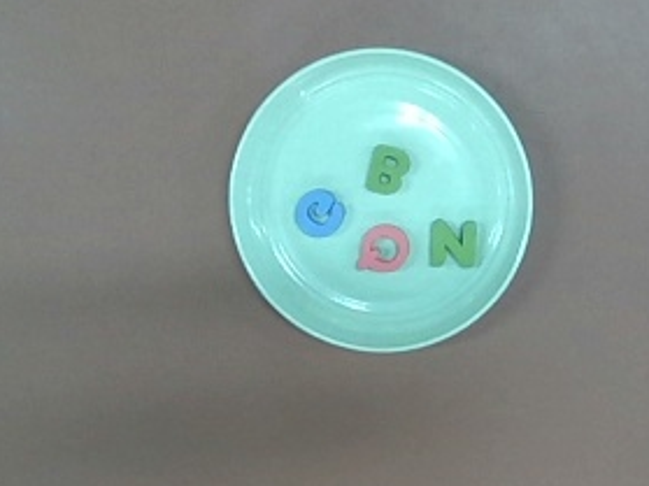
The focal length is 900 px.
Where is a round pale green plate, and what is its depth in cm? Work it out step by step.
Position in the image: (378, 173)
Edge pixels: (380, 49), (380, 352)
Size in the image = 352 - 49 = 303 px
Actual size ≈ 19.8 cm
Depth = focal length · actual size / size in the image = 900 · 19.8 / 303 = 58.8 cm
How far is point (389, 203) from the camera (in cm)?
61.0
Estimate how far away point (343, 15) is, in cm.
59.3
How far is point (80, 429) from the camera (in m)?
0.65
